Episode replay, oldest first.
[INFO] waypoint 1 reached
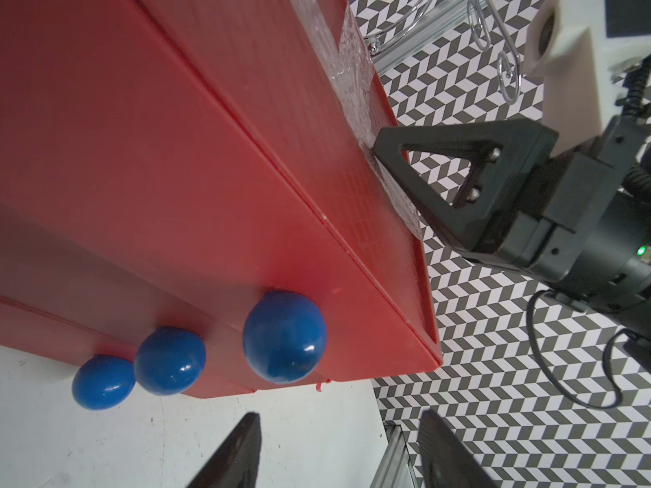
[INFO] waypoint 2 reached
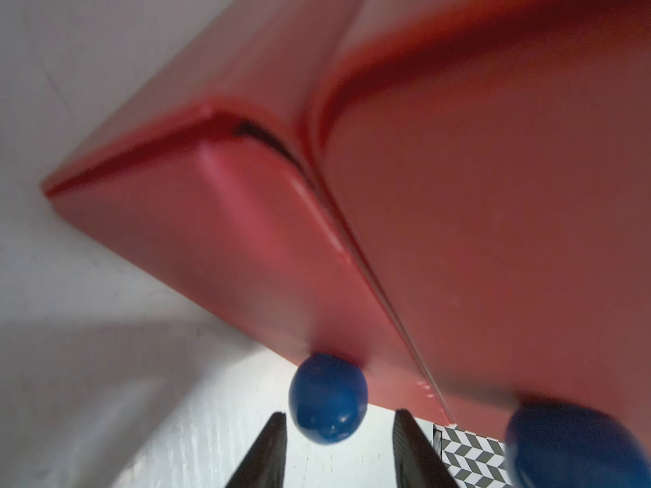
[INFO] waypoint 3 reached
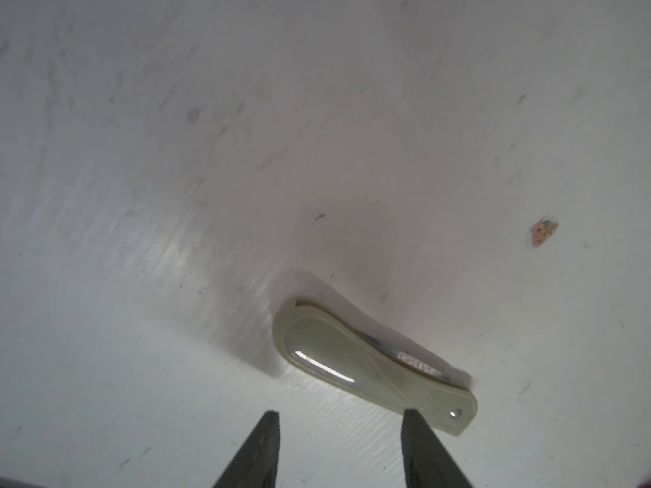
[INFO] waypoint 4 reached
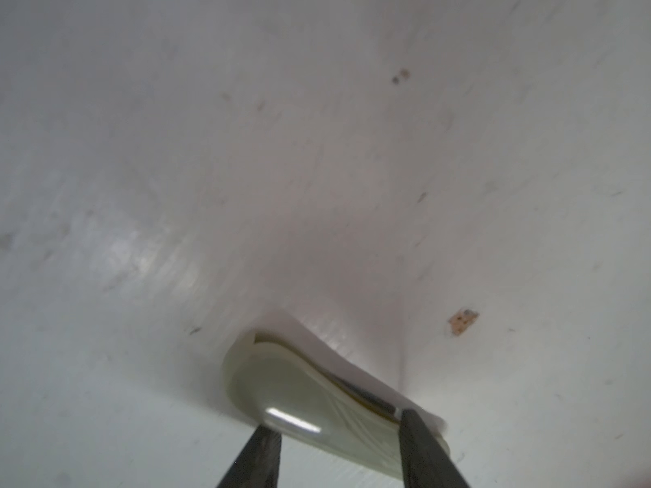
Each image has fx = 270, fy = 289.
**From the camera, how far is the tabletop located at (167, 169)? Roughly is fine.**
Approximately 6 cm.

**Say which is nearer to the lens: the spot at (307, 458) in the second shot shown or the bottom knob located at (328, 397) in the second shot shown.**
The bottom knob located at (328, 397) in the second shot shown.

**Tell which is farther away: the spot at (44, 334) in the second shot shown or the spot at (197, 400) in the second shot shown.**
The spot at (197, 400) in the second shot shown.

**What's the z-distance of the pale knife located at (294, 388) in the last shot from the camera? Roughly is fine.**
Approximately 8 cm.

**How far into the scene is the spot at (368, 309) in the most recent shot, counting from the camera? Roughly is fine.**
Approximately 8 cm.

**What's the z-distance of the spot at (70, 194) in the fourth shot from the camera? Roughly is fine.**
Approximately 6 cm.

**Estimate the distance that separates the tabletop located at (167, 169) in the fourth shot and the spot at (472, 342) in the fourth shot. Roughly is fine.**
Approximately 11 cm.

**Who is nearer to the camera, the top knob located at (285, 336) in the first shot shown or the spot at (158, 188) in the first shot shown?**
The spot at (158, 188) in the first shot shown.

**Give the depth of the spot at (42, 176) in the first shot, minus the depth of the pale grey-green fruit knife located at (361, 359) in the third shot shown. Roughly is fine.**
-4 cm.

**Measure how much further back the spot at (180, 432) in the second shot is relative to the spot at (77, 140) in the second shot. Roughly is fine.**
Approximately 3 cm.

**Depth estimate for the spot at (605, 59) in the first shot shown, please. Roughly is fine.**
Approximately 14 cm.

